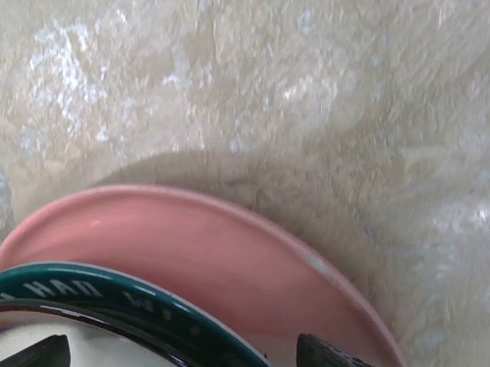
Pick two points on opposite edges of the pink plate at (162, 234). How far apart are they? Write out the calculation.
Actual size ~ 15.0 cm
Opposite edges: (36, 211), (394, 341)
Size in pixels = sqrt((394 - 36)**2 + (341 - 211)**2) = 381 px
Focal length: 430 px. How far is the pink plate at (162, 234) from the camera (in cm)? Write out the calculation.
Distance from the camera = focal length * actual size / size in pixels = 430 * 15.0 / 381 = 16.9 cm
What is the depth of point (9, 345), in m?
0.177
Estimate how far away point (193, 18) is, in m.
0.158
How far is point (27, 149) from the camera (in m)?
0.210
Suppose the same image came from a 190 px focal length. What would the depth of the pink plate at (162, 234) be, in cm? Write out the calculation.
Distance from the camera = focal length * actual size / size in pixels = 190 * 15.0 / 381 = 7.5 cm
